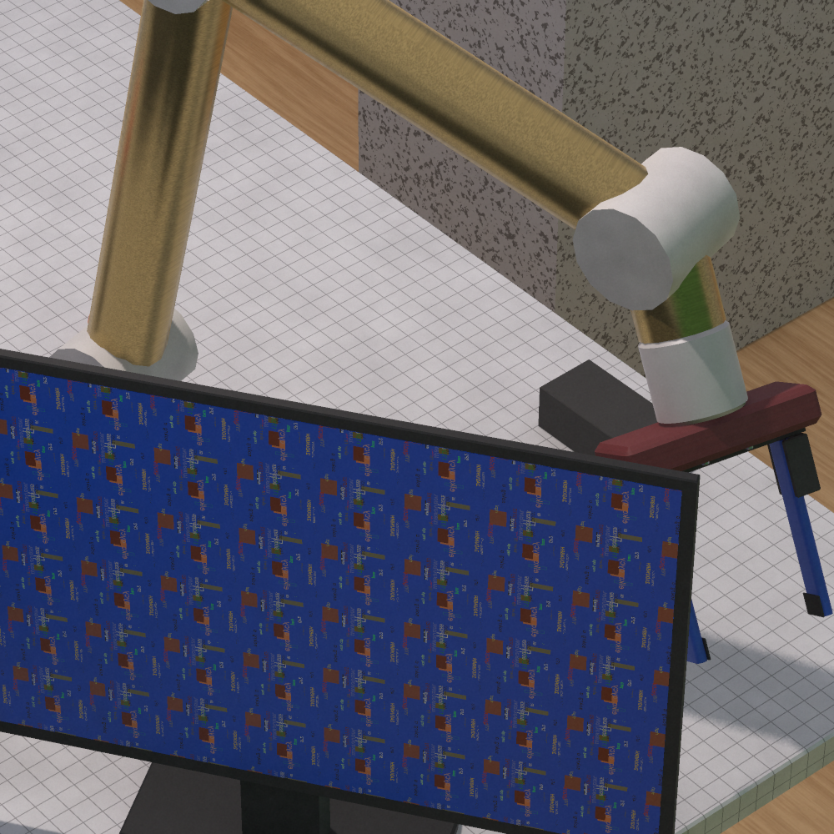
(1) Let me know whether pixel (504, 776) is farther from the camera than 6m.
Solution: Nope
(2) Checking: how far is pixel (655, 807) from my camera right now in m? Just the number.
Solution: 2.39
(3) Depth reading at pixel (198, 786) in m? Just the number.
Solution: 2.57
(4) What is the true 3D distance from pixel (407, 626) to pixel (519, 771) in m? Just the number.
Solution: 0.13
(5) How much distance separates the camera from pixel (407, 626) in m? Just the number.
Solution: 2.35
(6) Estimate the camera's range to pixel (717, 750). Use m. Just the number.
Solution: 2.61
(7) What's the spatial distance between pixel (655, 807) and pixel (717, 750) in m? Just the number.
Solution: 0.23
